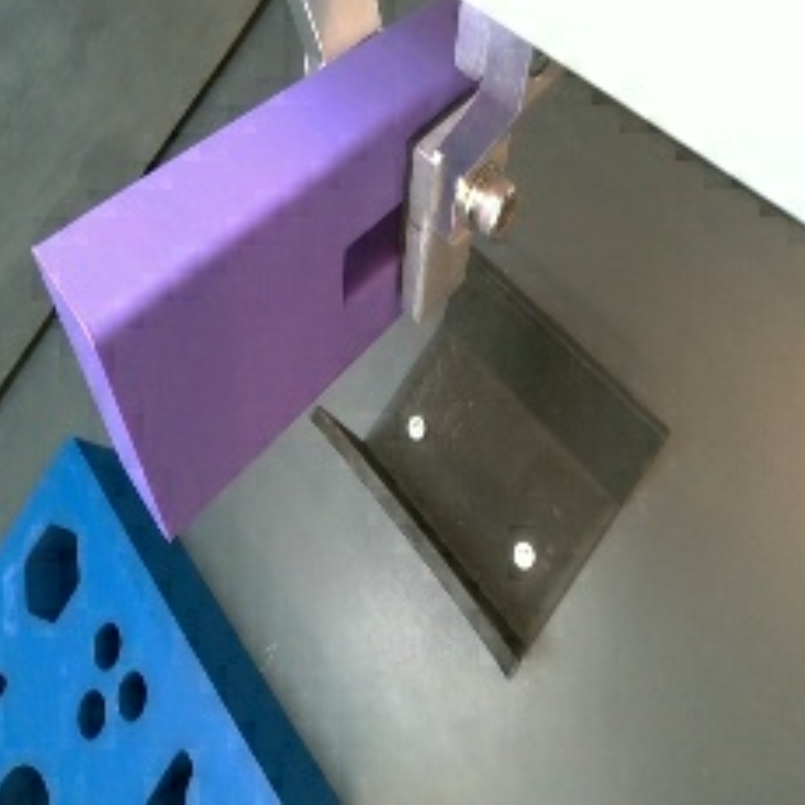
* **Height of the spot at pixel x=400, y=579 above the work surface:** 0.0 cm
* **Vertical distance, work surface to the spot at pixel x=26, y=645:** 5.0 cm
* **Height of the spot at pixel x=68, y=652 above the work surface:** 5.0 cm
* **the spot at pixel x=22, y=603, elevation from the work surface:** 5.0 cm
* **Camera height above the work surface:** 30.7 cm
